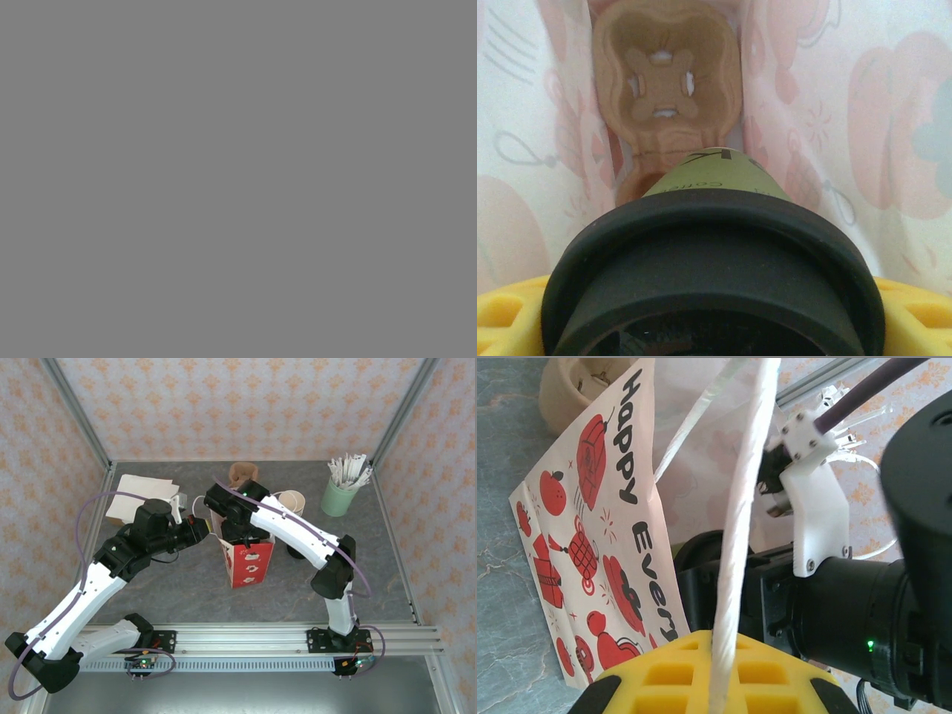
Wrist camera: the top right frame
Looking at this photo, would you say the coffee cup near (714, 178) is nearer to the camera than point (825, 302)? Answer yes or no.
no
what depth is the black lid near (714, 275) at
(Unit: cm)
Around 5.2 cm.
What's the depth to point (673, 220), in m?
Around 0.061 m.
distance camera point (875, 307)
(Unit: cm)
It's about 6.8 cm away.
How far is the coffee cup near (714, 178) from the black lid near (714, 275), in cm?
I get 4.3 cm.
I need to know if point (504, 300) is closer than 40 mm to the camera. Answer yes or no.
no
